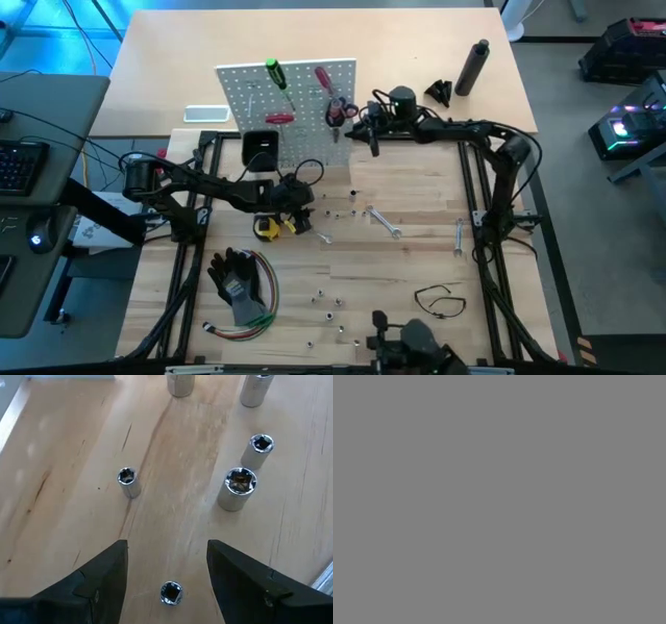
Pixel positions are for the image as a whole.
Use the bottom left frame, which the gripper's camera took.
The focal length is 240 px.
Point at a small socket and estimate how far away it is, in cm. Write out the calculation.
Pixel: (170, 591)
Edge pixels: (171, 581), (171, 605)
Span in the image = 605 − 581 = 24 px
True span ≈ 1.1 cm
Distance from the camera = focal length × true span / span in the image = 240 × 1.1 / 24 = 11.0 cm
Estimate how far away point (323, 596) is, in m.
0.060
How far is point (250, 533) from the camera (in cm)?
14.0
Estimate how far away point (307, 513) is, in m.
0.140
